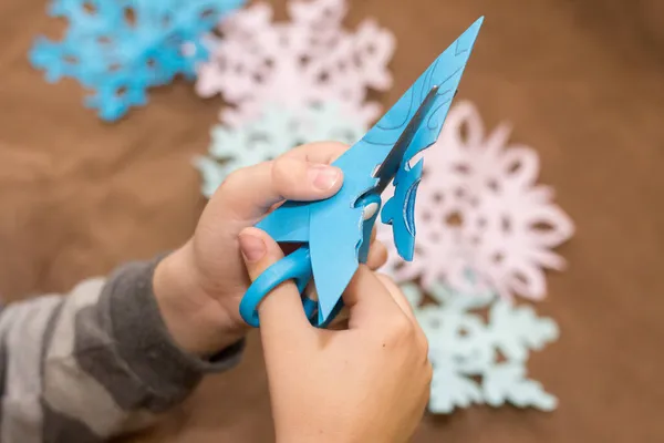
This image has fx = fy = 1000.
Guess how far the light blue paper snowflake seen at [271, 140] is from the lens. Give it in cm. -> Roughly 67.9 cm
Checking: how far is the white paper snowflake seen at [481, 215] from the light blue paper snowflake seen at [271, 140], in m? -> Roughly 0.151 m
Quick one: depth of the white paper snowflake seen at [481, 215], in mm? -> Roughly 677 mm
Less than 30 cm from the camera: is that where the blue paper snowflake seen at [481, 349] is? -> No
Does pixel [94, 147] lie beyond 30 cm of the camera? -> Yes
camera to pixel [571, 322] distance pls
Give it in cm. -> Roughly 65.2 cm
